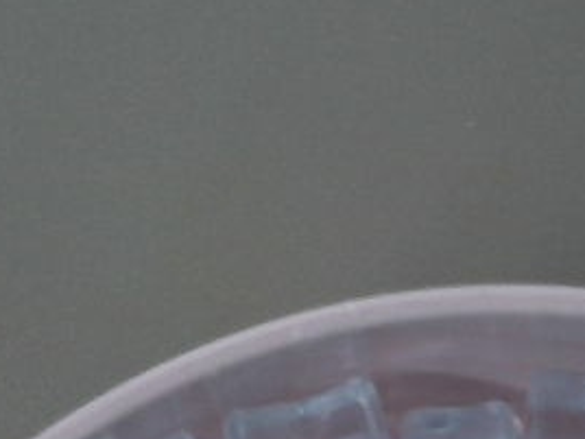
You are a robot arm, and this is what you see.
From this vantage point, how far off is the point at [57, 151]? (in metres) Round it. 0.23 m
What's the depth of the point at [402, 180] in this frame? (in metres) Round it. 0.22 m
How far back from the lens is the point at [343, 105]? (in metres) Round it. 0.23 m
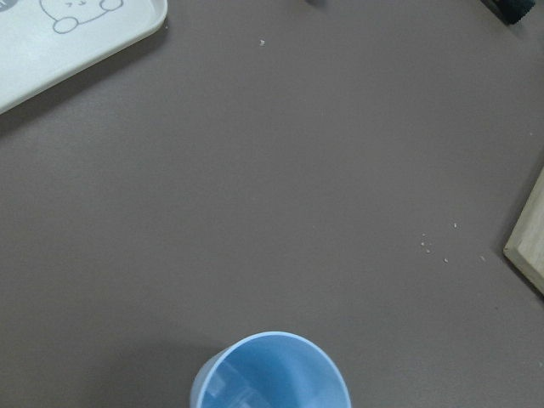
From this vantage point, how far off is the point at [131, 308]? (in metres) Round it. 0.25 m
What's the depth of the point at [112, 394] in this frame? (in metres) Round it. 0.23 m
How far back from the lens is the point at [170, 365]? (in metres) Round it. 0.25 m
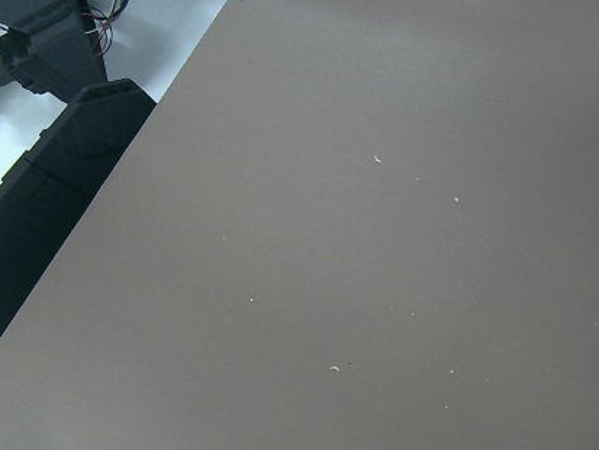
From this vantage point, how far off is the point at [296, 125]? (in metres) Round it. 0.56 m
What's the depth of the point at [128, 312] in this frame? (in metres) Round it. 0.55 m
How far back from the lens is the point at [261, 336]? (in metres) Round it. 0.51 m
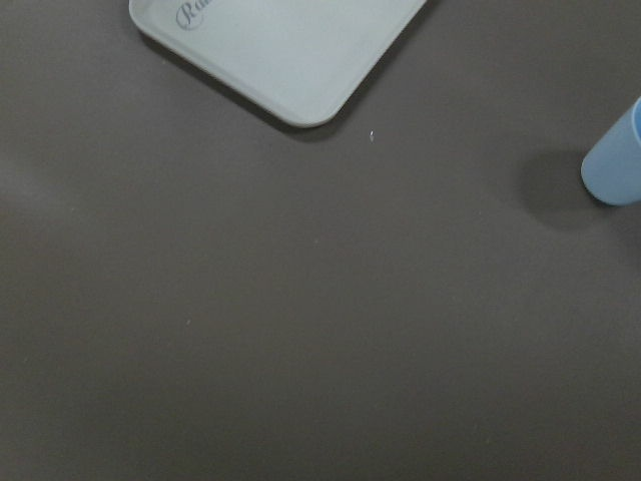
From this vantage point, how far off is the point at [134, 282]? (in metres) Round it. 0.36 m
What's the depth of the point at [419, 20] in this frame? (in metres) Round it. 0.45 m
How far back from the lens is the point at [355, 215]? (in metres) Round it. 0.39 m
